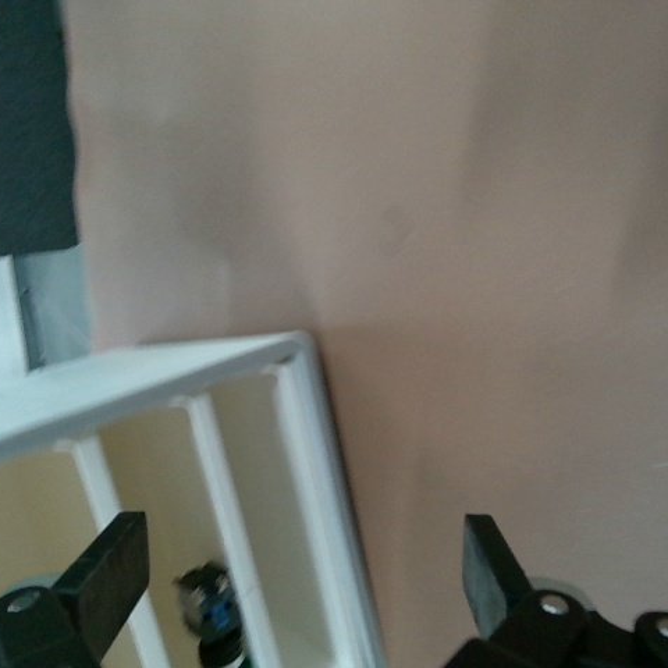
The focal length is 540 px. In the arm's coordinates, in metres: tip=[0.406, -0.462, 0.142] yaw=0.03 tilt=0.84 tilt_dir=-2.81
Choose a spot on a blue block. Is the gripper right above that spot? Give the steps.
Blue block: pixel (208, 613)
Where the gripper would land: (542, 399)
Gap right in the picture ≈ -0.168 m
Gap up in the picture ≈ -0.179 m
Picture right, in the arm's axes = (cos(yaw), sin(yaw)) = (cos(0.03), sin(0.03)) = (1.000, 0.030)
Picture up, in the arm's axes = (-sin(yaw), cos(yaw)) = (-0.030, 1.000)
Move = gap right × picture right + gap up × picture up = -0.168 × (1.000, 0.030) + (-0.179) × (-0.030, 1.000) = (-0.163, -0.184) m
New position = tip + move = (0.406, -0.462) + (-0.163, -0.184) = (0.243, -0.646) m
Length of the move = √((-0.163)² + (-0.184)²) = 0.246 m
Lined up (within 0.02 m)? 0.246 ≥ 0.02, so no
